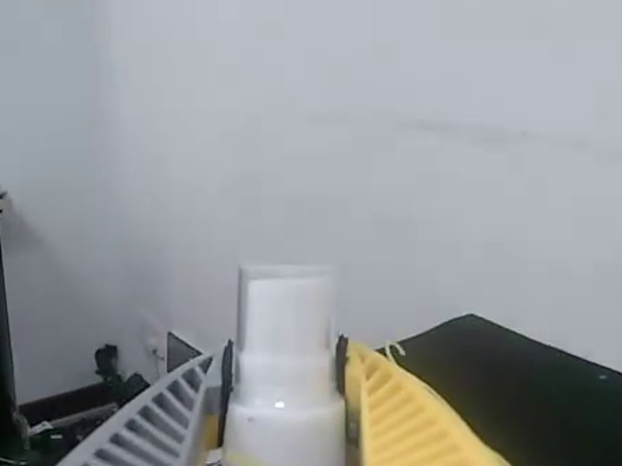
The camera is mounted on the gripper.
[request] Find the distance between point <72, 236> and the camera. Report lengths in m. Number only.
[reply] 1.484
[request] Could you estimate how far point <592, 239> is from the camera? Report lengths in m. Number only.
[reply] 0.650
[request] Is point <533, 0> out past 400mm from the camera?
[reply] Yep
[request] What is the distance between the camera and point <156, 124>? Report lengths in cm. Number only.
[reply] 124.3
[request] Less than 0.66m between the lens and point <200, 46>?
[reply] Nope
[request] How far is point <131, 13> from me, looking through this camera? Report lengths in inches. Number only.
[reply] 47.9
